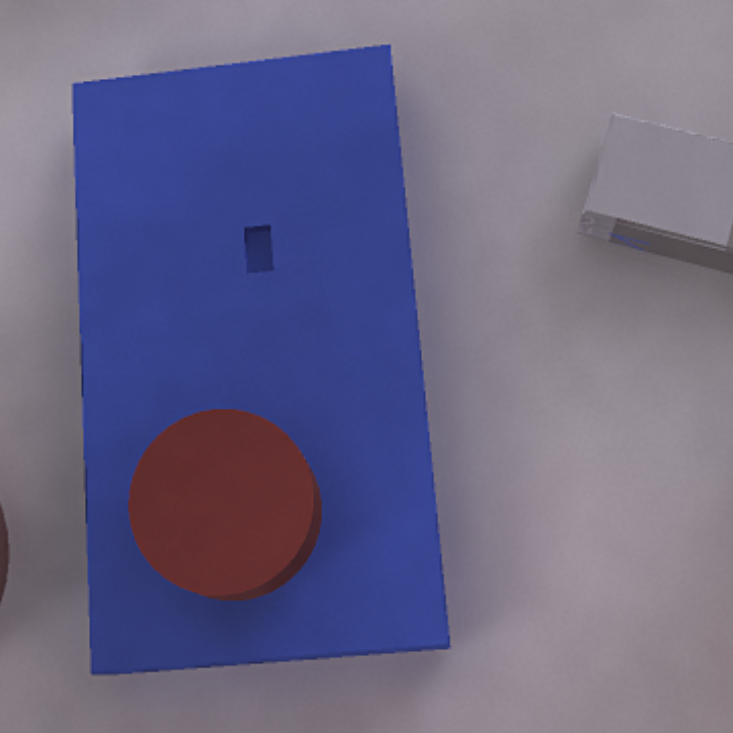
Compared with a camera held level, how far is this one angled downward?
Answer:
76°
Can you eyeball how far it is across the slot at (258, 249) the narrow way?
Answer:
0.2 in
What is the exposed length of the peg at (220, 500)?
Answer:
0.6 in
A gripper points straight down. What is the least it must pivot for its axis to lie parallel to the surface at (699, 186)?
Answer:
90°
